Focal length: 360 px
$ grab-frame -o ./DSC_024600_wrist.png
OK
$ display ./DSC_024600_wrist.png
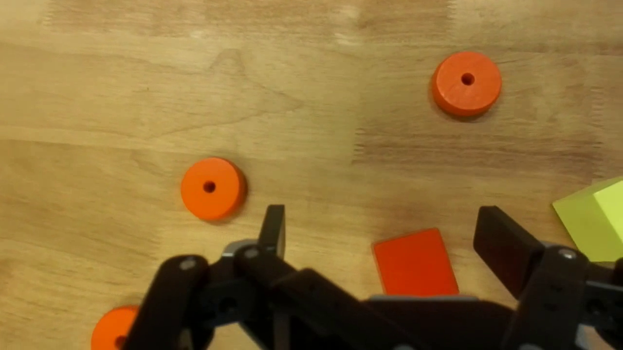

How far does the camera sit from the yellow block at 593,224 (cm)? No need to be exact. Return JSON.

{"answer_cm": 17}

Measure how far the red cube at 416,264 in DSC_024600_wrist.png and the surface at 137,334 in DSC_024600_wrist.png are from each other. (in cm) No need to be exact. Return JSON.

{"answer_cm": 12}

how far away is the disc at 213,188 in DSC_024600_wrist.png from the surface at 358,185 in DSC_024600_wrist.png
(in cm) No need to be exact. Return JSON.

{"answer_cm": 9}

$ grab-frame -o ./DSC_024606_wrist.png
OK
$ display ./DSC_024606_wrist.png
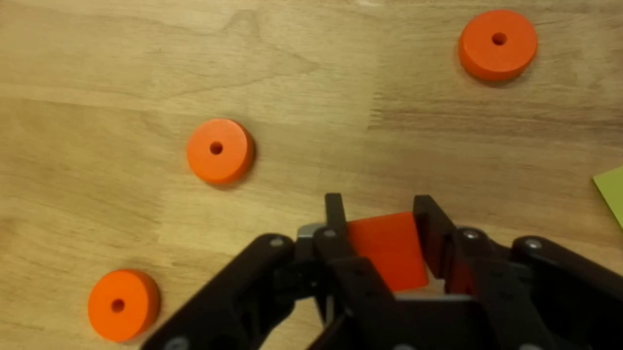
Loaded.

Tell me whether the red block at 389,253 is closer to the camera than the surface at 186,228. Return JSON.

{"answer": true}

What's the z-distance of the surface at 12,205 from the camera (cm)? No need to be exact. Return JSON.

{"answer_cm": 22}

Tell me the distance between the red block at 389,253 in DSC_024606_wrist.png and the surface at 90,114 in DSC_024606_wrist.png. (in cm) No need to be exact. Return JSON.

{"answer_cm": 20}

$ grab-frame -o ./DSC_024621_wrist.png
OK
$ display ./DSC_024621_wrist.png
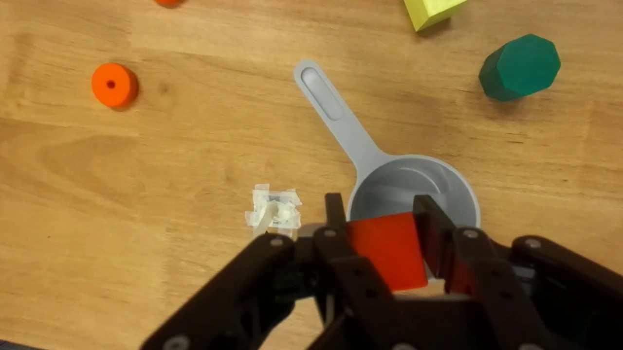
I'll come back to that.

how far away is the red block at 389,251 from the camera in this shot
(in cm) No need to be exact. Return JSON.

{"answer_cm": 15}

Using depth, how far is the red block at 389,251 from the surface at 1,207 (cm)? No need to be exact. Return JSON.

{"answer_cm": 38}

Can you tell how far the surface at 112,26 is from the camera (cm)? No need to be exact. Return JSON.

{"answer_cm": 31}

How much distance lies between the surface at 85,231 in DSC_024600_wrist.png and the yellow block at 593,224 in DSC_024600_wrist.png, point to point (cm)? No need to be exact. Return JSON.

{"answer_cm": 28}

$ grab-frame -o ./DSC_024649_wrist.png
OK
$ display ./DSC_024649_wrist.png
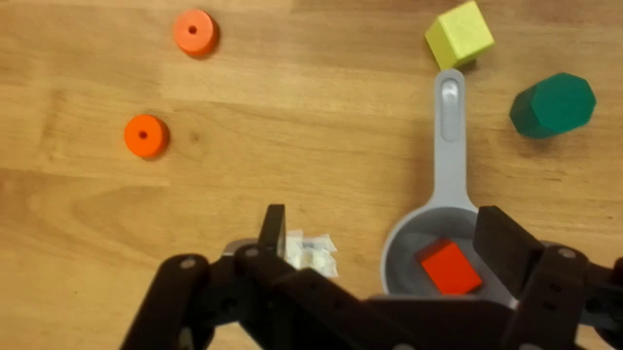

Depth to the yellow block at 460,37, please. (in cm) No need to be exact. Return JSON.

{"answer_cm": 25}

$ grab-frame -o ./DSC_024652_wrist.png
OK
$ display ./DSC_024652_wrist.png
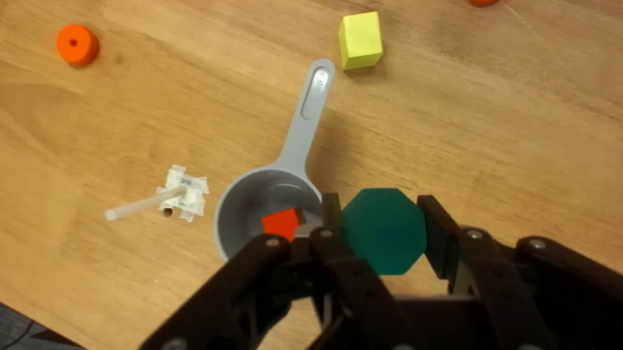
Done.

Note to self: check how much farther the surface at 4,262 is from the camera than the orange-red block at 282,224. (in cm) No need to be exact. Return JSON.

{"answer_cm": 7}

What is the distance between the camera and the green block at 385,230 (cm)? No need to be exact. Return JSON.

{"answer_cm": 15}

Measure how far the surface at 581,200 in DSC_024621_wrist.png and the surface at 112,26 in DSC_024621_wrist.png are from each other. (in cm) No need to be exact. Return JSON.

{"answer_cm": 41}

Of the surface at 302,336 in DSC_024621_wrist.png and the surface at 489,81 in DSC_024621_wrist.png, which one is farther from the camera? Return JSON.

{"answer": "surface at 302,336 in DSC_024621_wrist.png"}

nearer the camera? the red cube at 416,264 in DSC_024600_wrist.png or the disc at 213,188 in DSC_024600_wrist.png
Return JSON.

{"answer": "red cube"}

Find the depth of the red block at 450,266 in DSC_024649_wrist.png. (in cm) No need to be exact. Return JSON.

{"answer_cm": 24}

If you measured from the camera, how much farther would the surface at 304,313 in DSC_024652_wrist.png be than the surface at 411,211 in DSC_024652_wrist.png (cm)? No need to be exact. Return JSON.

{"answer_cm": 16}

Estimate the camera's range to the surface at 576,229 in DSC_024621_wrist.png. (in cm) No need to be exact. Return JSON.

{"answer_cm": 28}

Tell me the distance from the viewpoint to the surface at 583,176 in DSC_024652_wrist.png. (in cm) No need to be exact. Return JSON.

{"answer_cm": 29}

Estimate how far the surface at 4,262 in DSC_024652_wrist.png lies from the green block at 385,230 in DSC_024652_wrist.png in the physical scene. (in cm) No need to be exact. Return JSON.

{"answer_cm": 39}

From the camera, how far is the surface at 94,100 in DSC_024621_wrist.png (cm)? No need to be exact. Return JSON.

{"answer_cm": 31}

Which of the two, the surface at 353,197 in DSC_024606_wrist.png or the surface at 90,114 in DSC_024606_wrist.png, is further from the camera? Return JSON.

{"answer": "surface at 90,114 in DSC_024606_wrist.png"}

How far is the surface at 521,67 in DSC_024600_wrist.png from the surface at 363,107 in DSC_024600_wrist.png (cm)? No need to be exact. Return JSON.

{"answer_cm": 9}

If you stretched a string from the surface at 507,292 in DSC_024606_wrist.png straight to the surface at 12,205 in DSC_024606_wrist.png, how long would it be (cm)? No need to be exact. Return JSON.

{"answer_cm": 27}

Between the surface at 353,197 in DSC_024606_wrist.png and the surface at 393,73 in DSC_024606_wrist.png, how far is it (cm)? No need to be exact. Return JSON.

{"answer_cm": 7}

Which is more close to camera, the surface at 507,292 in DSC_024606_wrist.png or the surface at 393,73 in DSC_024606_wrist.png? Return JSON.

{"answer": "surface at 507,292 in DSC_024606_wrist.png"}

